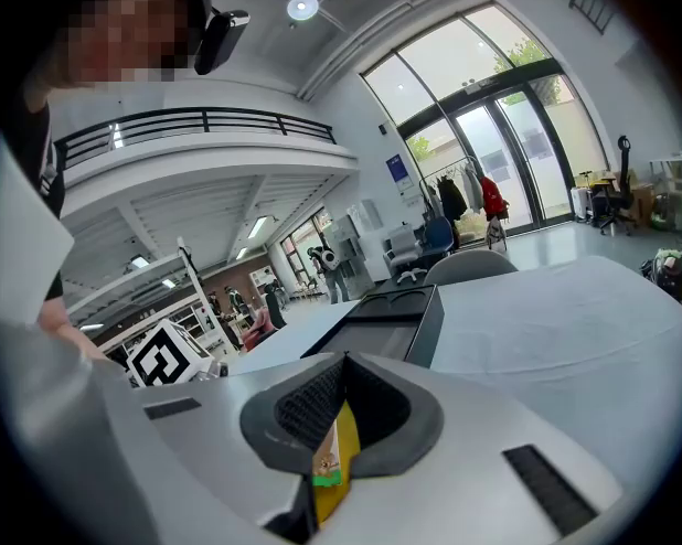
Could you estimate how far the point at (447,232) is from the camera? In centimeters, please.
Its depth is about 209.5 centimeters.
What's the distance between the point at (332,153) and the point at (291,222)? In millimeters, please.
It comes to 2694 millimeters.
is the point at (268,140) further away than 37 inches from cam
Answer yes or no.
yes
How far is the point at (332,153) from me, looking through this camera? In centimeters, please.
Estimated at 266.1 centimeters.
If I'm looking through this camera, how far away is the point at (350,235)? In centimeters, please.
Roughly 347.9 centimeters from the viewpoint.
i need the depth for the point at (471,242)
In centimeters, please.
Roughly 268.3 centimeters from the viewpoint.
